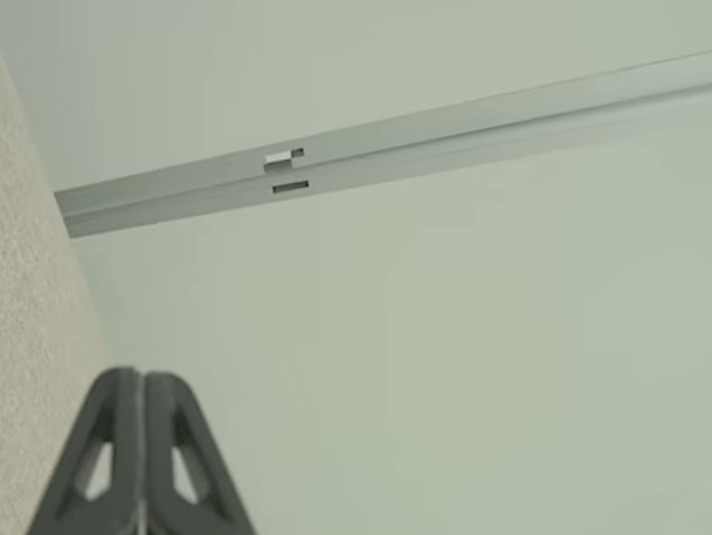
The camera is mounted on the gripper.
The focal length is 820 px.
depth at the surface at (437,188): 80.1 centimeters
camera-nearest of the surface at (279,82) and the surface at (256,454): the surface at (279,82)
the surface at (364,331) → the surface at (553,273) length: 18.3 centimeters
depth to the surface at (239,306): 85.7 centimeters
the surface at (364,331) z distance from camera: 88.5 centimeters
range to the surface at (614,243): 84.6 centimeters
